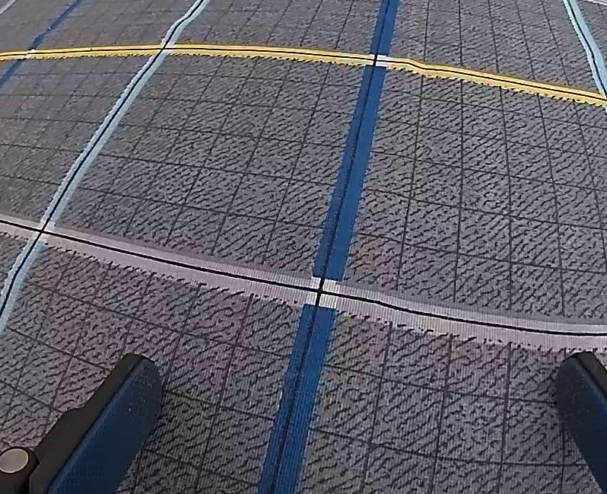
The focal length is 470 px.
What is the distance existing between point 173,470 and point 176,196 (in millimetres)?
88

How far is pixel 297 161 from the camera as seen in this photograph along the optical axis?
0.517 ft

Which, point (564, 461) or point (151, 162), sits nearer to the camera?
point (564, 461)

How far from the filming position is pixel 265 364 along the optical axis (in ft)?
0.392

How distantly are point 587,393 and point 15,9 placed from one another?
412 millimetres

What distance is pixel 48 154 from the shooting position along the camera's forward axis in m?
0.176

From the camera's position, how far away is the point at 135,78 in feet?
0.650

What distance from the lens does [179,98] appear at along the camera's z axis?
0.184 metres

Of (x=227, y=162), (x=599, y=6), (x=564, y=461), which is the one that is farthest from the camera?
(x=599, y=6)

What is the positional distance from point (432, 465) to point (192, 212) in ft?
0.339

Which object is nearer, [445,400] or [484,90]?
[445,400]

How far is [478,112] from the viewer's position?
164 millimetres

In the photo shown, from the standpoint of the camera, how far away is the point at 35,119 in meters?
0.192

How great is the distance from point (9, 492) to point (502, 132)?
0.178 meters

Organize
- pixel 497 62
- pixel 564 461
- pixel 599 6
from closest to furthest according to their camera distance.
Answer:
pixel 564 461 → pixel 497 62 → pixel 599 6

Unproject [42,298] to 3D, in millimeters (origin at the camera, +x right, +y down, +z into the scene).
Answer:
(-86, 18, 137)

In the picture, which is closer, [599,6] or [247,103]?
[247,103]

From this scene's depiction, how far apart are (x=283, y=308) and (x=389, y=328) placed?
2.9cm

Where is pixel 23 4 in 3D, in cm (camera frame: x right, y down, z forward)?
(-22.8, -18.4, 28.7)

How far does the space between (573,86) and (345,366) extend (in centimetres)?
15.4

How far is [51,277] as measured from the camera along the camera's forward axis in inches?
5.57

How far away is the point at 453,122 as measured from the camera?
0.162 meters

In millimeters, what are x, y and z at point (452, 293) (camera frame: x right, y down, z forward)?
(41, 13, 125)
